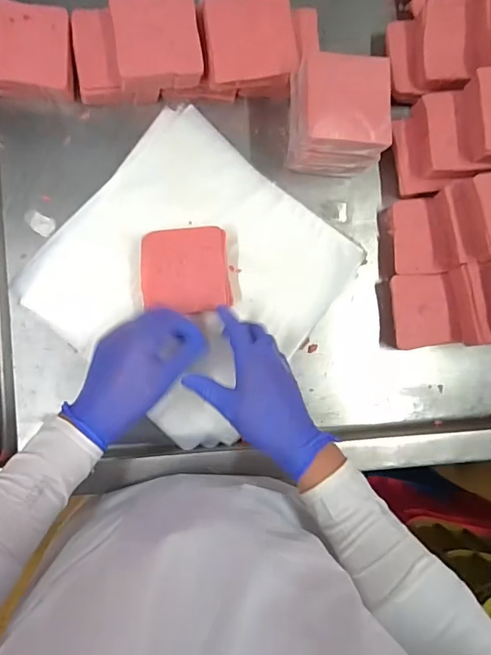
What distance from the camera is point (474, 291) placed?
0.522 m

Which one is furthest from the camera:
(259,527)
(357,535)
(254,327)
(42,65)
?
(42,65)

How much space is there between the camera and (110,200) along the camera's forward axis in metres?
0.527

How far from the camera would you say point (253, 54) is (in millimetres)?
499

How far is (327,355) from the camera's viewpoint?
0.565m

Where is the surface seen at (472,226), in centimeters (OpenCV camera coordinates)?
(25.1, -11.1, 51.5)

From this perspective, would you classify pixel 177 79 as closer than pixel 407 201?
Yes

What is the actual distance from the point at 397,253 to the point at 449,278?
0.069 m

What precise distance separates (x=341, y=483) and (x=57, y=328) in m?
0.355

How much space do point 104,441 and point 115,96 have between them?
0.388m

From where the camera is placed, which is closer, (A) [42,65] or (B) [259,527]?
(B) [259,527]

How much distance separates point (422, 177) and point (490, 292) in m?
0.156

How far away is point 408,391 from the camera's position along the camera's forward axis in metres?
0.572

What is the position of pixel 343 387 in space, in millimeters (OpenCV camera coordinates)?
(119, 73, 563)

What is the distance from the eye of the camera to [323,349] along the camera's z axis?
1.853 ft

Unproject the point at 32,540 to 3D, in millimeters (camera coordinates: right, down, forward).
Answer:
(-173, 173, 378)

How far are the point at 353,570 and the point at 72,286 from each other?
0.407 metres

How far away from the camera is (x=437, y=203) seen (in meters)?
0.551

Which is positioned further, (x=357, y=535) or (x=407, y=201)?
(x=407, y=201)

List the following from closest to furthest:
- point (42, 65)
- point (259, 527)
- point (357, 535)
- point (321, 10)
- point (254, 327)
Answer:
point (259, 527), point (357, 535), point (254, 327), point (42, 65), point (321, 10)

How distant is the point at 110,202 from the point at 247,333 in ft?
0.742

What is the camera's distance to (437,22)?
0.524 meters

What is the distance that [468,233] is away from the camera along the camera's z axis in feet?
1.713
